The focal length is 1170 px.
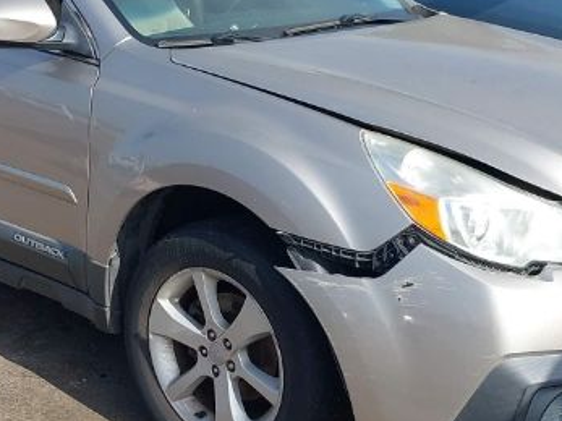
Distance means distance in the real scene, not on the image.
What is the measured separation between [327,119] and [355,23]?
1.06 metres

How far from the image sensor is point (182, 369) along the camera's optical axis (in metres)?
3.58

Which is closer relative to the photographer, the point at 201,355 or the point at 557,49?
the point at 201,355

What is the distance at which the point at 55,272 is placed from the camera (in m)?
3.85

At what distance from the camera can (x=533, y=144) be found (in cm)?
311

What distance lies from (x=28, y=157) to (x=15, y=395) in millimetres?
839

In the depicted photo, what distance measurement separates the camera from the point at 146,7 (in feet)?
12.5

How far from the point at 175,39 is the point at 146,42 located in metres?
0.11

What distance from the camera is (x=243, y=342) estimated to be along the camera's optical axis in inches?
130

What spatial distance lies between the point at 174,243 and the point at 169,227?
21cm

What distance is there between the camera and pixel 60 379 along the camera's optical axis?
4.14 meters

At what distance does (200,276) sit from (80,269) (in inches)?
21.6

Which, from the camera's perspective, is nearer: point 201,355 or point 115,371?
point 201,355

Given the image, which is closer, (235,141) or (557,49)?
(235,141)

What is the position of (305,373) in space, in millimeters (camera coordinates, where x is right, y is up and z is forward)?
(64, -431, 3124)

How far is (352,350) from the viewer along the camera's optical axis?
119 inches

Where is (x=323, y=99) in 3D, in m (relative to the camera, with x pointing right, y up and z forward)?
(0.12, 0.31, 3.23)

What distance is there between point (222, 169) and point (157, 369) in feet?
2.39

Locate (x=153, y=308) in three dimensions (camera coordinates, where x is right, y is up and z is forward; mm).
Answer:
(-388, -296, 3544)

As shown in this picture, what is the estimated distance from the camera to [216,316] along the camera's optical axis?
11.1ft

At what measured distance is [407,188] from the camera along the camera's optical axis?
3.00m
